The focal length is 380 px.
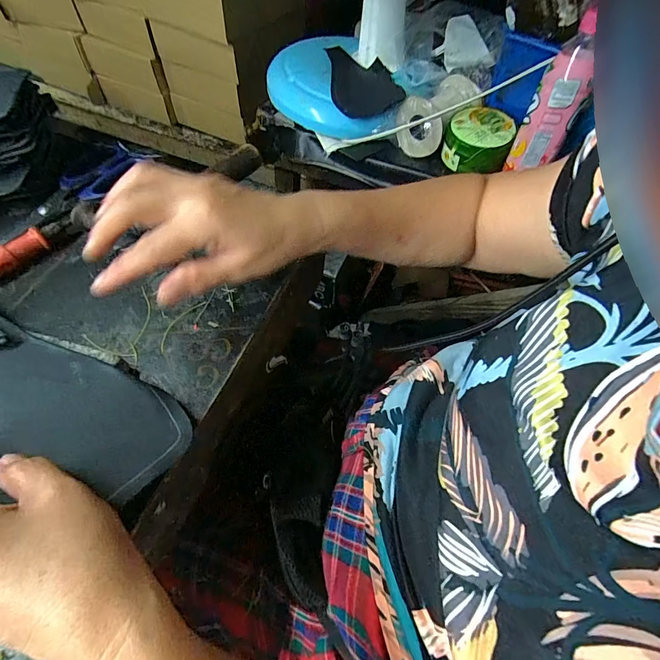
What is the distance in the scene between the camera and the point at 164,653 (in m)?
0.160

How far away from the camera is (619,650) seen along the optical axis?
0.131m

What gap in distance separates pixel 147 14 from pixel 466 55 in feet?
2.077

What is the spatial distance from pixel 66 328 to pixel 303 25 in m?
0.840

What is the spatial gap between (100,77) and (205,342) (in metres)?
1.024

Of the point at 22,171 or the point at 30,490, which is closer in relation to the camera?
the point at 30,490

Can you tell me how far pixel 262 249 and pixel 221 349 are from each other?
0.090 metres

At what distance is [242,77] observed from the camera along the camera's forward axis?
0.795m

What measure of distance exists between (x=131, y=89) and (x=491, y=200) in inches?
39.24

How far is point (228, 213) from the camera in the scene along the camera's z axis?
0.245 m

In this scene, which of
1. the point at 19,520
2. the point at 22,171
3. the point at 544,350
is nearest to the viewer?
the point at 19,520

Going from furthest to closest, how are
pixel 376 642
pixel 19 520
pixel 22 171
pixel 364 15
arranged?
pixel 364 15
pixel 22 171
pixel 376 642
pixel 19 520

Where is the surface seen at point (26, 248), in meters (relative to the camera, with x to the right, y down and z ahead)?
(-0.263, -0.070, 0.329)

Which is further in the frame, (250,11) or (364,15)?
(250,11)

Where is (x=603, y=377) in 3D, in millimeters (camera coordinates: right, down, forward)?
(141, 25, 195)

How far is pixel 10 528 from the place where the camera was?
161 millimetres

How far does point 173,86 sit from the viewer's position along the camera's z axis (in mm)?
883

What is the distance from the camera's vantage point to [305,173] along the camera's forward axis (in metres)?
0.715

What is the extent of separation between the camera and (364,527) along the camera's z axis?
0.288 m

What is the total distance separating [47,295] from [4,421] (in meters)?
0.133

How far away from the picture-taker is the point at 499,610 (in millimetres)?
176

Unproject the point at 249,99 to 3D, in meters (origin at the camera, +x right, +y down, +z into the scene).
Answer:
(-0.177, -0.508, 0.838)

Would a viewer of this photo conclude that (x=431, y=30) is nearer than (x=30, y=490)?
No
